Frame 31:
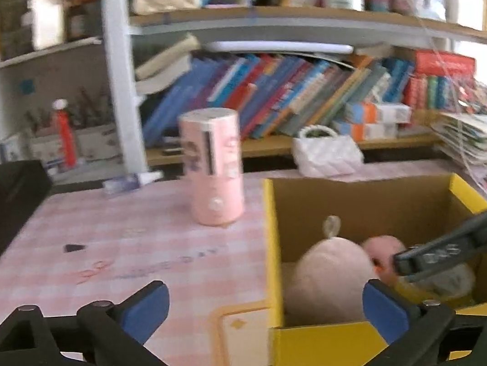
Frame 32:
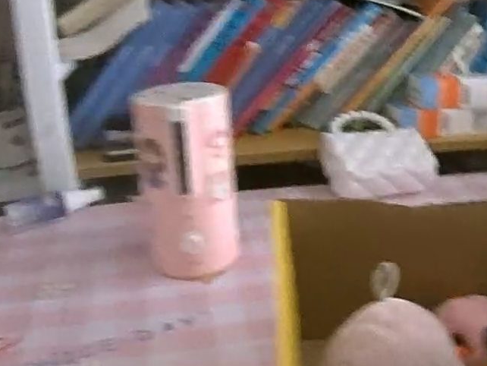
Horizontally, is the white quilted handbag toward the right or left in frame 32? Right
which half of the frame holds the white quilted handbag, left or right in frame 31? Right
